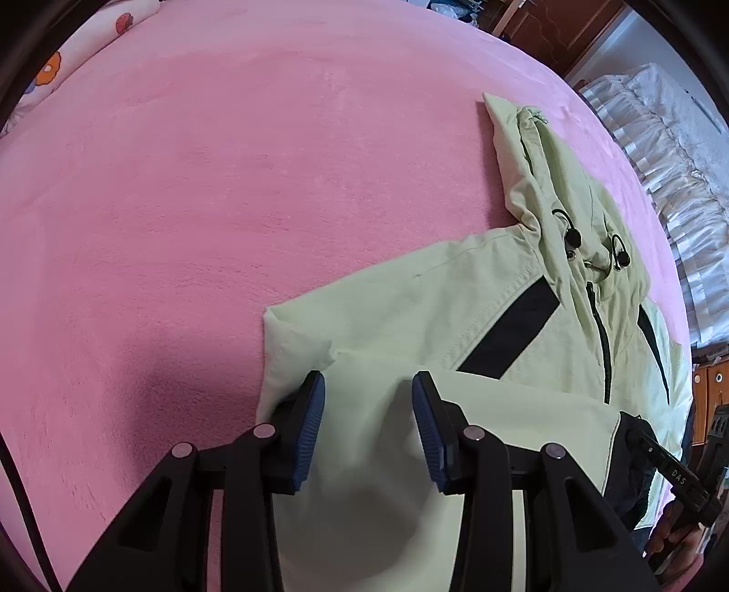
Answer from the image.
How far is the surface at (292, 532) from me, looking through this camera?
Answer:
9.1 centimetres
Compared with the surface at (484, 175), is the surface at (346, 202) farther from the camera? Yes or no?
Answer:
no
Is the surface at (180, 411) nearer to the point the photo was taken from than the pink blanket near (227, 205)? Yes or no?
Answer:
yes
What is the depth value of the surface at (329, 312)?
Answer:
12.4 centimetres
